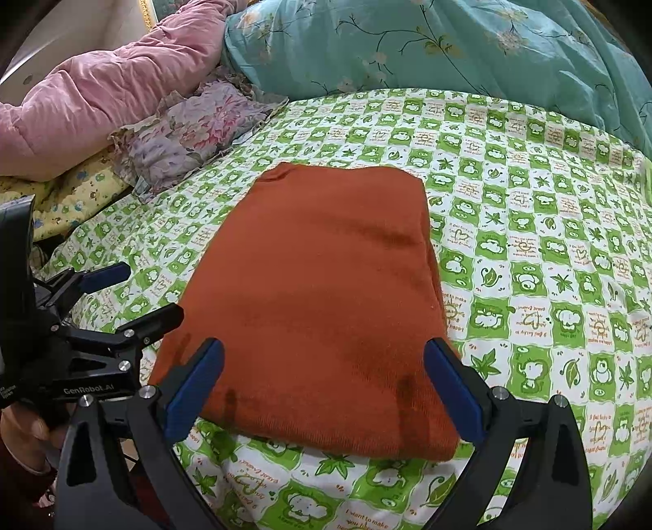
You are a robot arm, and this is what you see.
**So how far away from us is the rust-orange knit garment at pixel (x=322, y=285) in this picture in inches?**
Around 7.5 inches.

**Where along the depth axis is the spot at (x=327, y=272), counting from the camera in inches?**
7.8 inches.

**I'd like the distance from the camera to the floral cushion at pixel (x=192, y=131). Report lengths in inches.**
18.8 inches from the camera.

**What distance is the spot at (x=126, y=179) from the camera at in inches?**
18.7 inches from the camera.

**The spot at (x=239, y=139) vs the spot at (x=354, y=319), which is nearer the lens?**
The spot at (x=354, y=319) is closer.

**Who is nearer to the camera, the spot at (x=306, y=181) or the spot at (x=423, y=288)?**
The spot at (x=423, y=288) is nearer the lens.

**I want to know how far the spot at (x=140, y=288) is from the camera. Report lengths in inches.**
11.1 inches or so.

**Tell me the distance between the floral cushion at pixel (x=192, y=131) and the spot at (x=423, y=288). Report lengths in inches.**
Somewhere around 23.8 inches.

